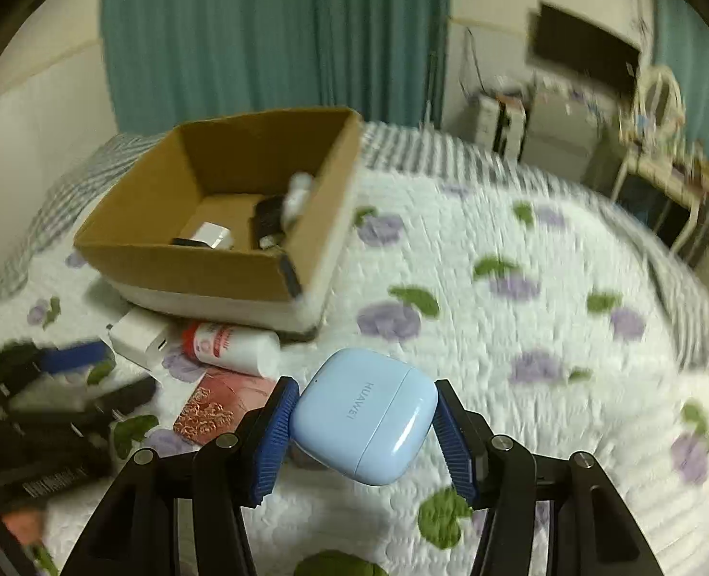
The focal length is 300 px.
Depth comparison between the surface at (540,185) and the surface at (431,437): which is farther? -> surface at (540,185)
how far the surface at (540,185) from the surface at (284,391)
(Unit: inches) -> 17.1
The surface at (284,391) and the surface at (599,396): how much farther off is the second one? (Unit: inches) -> 1.6
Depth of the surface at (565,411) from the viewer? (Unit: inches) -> 5.6
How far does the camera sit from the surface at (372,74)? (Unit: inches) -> 68.0
